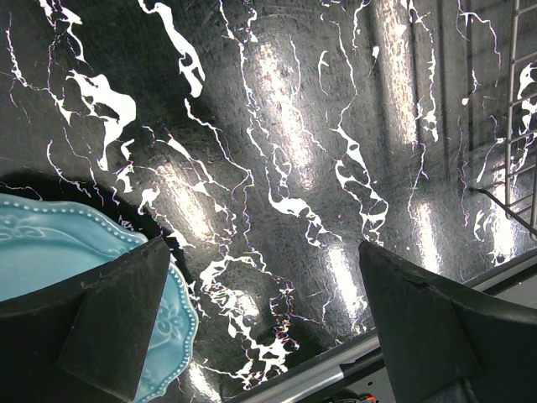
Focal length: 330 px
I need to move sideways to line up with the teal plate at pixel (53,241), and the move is 136 mm to the left.
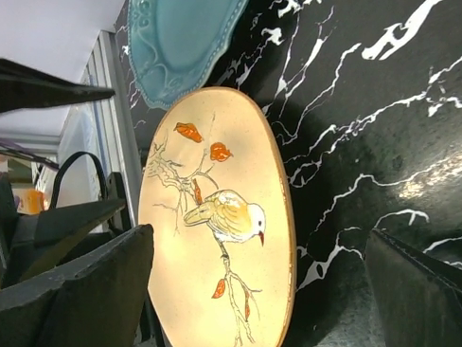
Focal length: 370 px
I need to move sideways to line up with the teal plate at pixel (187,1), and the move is 58 mm to the left.
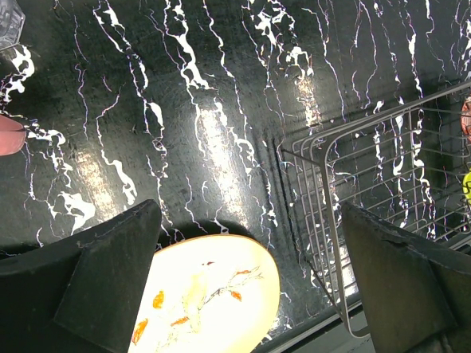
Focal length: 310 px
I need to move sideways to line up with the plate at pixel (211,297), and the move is 56 mm to the left.
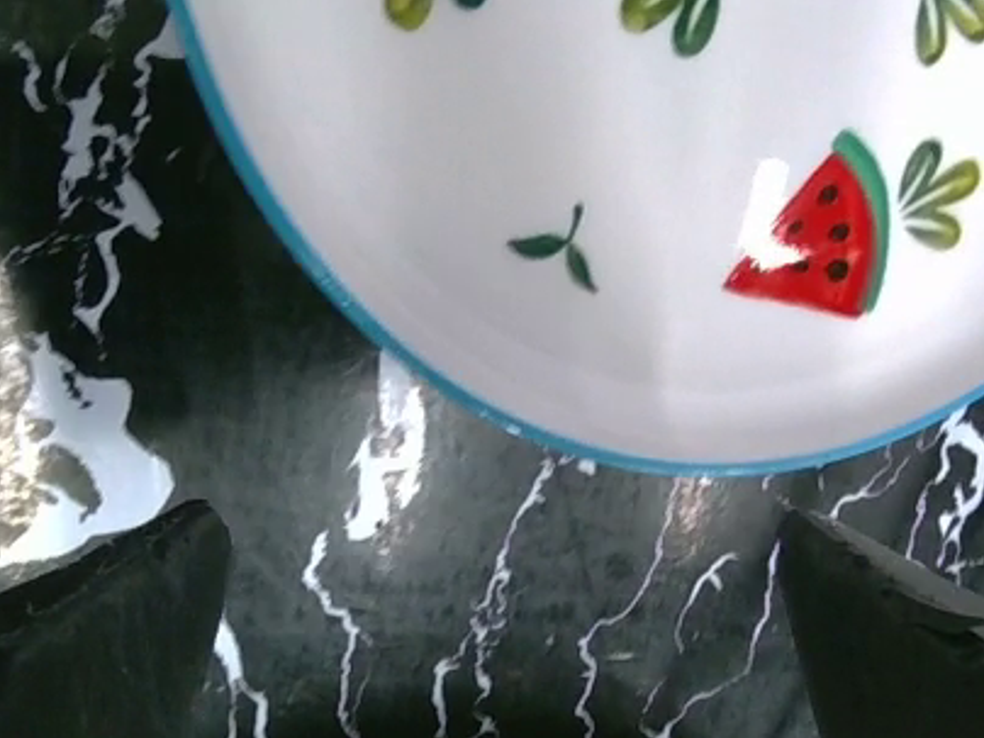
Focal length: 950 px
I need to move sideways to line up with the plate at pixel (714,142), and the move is 36 mm to the right.
